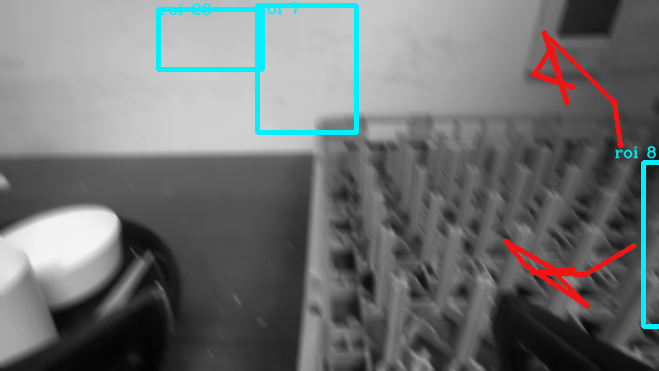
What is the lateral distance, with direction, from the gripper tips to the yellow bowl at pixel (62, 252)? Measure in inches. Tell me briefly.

Estimate: 11.5 inches to the left.

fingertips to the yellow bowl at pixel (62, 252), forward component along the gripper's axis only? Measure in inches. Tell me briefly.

8.9 inches or so.

